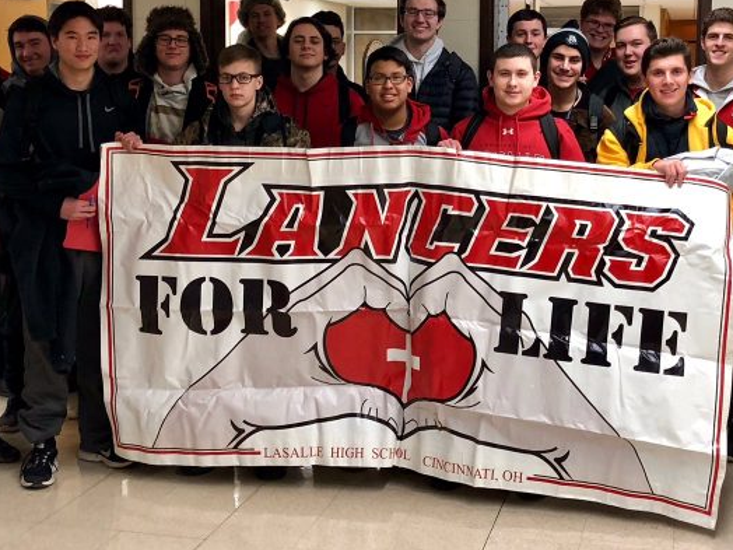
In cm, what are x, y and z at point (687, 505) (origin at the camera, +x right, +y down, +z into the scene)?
(104, 74, 343)

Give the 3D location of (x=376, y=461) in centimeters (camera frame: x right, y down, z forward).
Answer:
(4, 65, 377)

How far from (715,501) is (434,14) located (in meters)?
2.30

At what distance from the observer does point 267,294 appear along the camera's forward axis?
3783 mm

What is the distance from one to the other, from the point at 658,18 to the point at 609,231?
53.0 feet

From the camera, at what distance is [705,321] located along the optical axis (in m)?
3.38

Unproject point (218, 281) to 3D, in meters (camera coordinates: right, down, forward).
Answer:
(-0.53, 0.02, 3.83)

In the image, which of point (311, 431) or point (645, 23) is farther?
point (645, 23)

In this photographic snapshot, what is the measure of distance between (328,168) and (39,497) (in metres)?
1.53

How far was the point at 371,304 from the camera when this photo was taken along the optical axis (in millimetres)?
3708

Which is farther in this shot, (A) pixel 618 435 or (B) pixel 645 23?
(B) pixel 645 23

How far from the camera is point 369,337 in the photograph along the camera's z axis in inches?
146

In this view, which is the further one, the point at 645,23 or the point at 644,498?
the point at 645,23

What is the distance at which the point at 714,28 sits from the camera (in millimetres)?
4204

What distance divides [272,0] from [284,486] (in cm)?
228

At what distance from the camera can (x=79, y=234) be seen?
387 cm

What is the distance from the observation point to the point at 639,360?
11.3 ft

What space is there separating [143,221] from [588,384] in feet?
5.51

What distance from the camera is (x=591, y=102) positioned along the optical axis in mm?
4343

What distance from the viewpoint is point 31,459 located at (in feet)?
13.1

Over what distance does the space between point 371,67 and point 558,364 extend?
127 cm
